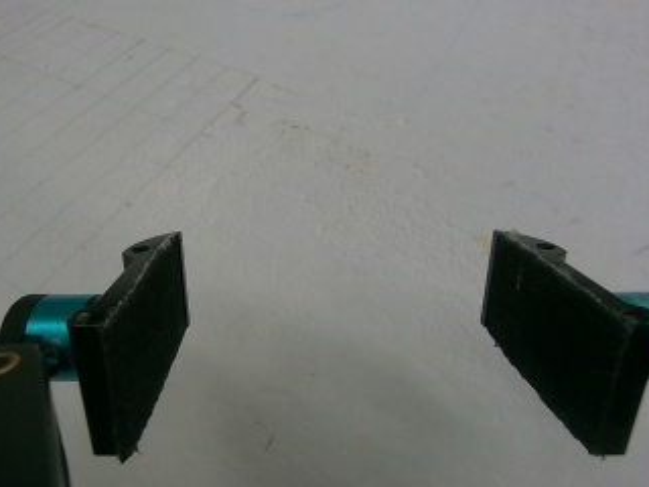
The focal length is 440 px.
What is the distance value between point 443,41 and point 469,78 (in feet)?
0.114

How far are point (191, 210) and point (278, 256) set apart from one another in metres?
0.041

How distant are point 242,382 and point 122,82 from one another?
0.555 feet

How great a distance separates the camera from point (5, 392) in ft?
0.176

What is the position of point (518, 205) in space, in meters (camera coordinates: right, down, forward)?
(0.073, -0.014, 0.172)

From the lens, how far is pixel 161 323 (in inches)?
3.30

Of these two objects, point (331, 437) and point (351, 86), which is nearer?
point (331, 437)

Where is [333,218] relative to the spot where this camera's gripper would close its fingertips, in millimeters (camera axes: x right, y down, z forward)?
(3, -16, 52)

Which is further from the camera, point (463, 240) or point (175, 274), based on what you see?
point (463, 240)

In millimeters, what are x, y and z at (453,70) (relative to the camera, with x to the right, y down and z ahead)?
(64, -86, 225)

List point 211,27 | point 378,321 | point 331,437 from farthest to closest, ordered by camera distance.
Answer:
point 211,27 > point 378,321 > point 331,437

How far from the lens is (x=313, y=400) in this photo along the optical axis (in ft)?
0.409

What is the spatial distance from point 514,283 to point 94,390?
0.259 ft

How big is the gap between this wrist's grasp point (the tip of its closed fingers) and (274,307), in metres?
0.036

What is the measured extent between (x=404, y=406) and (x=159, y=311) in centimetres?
7.6

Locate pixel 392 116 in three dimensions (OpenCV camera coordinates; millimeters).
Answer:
(30, -57, 201)

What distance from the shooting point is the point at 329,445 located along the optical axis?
118mm

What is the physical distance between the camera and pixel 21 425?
1.93 inches

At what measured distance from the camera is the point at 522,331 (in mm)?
89

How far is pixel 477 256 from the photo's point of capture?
15.7 cm

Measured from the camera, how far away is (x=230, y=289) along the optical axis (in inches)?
5.73

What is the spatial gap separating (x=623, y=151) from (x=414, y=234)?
102mm

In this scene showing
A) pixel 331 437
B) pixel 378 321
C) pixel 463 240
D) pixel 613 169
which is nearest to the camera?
pixel 331 437

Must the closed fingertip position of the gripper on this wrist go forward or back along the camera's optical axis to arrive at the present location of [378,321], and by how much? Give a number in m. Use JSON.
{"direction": "forward", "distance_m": 0.028}

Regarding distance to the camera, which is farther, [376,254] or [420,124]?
[420,124]

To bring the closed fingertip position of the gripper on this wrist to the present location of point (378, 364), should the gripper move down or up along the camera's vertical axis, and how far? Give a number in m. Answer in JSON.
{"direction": "down", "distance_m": 0.029}

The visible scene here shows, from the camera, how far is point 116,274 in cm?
14.7
